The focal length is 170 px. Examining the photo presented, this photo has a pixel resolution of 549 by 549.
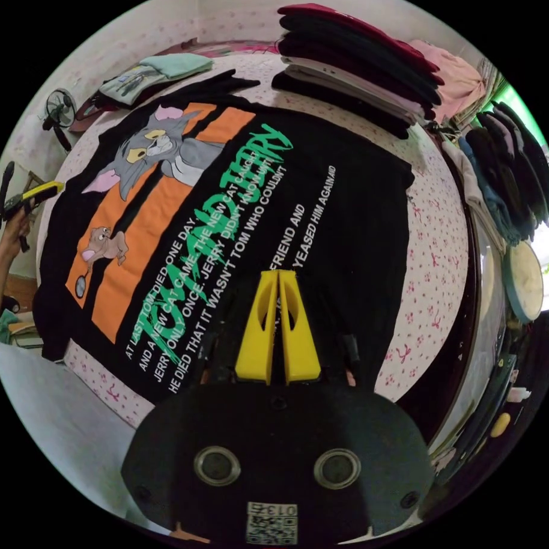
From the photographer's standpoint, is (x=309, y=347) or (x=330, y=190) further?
(x=330, y=190)

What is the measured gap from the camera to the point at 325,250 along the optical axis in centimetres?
19.7

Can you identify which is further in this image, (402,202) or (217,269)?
(402,202)

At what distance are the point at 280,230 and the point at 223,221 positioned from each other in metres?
0.071

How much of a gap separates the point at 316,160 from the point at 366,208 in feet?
0.345

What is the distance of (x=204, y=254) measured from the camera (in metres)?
0.185

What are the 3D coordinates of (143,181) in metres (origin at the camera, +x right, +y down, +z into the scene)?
(-0.208, -0.147, 0.195)

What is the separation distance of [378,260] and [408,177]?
0.692 feet

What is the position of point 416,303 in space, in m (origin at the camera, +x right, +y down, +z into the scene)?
(0.220, 0.046, 0.203)

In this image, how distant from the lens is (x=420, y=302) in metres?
0.205

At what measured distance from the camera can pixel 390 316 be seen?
0.193 m

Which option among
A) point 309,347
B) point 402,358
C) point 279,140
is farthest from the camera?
point 279,140

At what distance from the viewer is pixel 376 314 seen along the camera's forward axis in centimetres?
19.0

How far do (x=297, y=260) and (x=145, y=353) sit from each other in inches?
8.68

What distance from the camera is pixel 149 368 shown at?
156mm

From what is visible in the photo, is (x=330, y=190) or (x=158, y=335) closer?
(x=158, y=335)

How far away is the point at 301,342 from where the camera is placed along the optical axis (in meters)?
0.070

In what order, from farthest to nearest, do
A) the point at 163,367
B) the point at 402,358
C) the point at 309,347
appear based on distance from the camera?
the point at 402,358, the point at 163,367, the point at 309,347

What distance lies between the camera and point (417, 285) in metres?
0.208

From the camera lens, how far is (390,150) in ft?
0.844

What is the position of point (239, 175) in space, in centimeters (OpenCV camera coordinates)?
(-4.8, -13.7, 20.6)

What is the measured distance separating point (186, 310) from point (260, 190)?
17.4 centimetres

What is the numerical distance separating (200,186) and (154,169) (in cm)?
10.7
